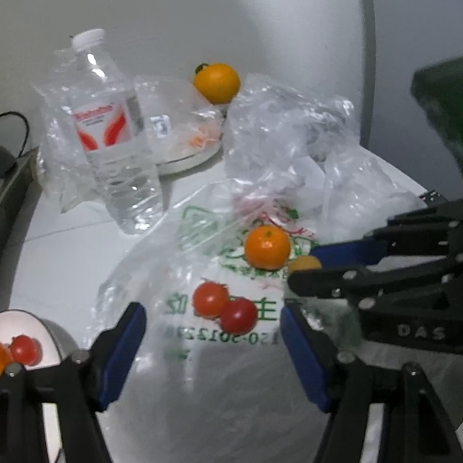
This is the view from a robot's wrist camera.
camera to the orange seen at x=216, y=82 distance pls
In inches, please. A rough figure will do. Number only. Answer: 16
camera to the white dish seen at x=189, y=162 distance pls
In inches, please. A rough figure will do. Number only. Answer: 13
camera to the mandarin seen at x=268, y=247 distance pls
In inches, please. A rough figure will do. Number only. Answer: 8
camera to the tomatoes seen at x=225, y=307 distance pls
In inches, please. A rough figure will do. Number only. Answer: 7
